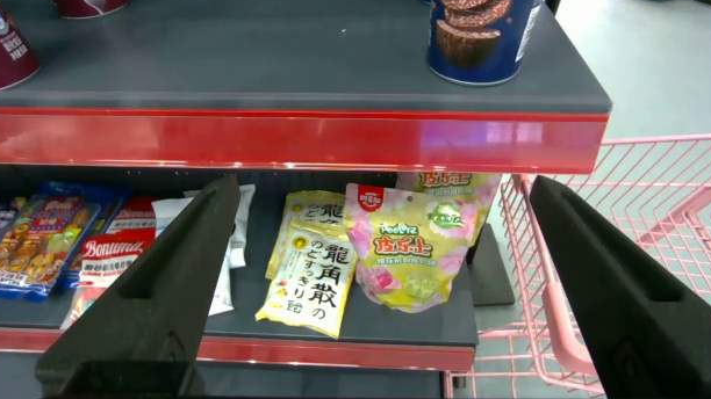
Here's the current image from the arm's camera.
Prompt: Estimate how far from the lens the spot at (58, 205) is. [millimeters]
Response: approx. 696 mm

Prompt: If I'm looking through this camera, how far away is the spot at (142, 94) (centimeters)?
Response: approx. 25.2 cm

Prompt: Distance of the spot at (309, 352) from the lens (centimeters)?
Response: approx. 56.6 cm

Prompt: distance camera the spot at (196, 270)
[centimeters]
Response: approx. 9.5 cm

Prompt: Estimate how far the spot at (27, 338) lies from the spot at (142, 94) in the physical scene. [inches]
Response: approx. 24.3 in

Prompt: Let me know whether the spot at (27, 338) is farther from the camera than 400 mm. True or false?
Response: true

